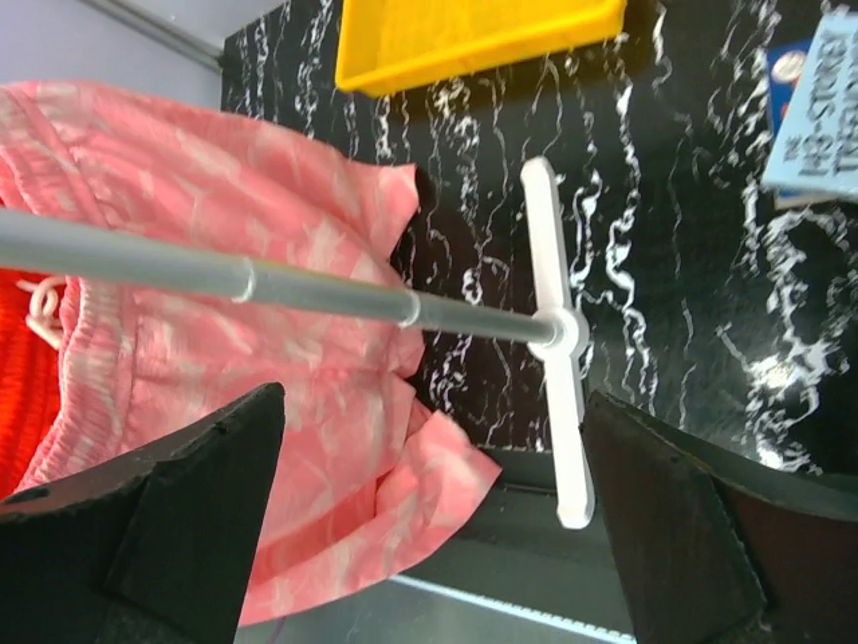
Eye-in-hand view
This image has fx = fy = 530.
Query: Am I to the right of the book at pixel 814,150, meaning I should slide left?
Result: no
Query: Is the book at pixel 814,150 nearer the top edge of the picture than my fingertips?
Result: yes
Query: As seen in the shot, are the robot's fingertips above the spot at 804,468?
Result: yes
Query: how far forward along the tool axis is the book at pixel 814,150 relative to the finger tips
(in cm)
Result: roughly 27.5 cm
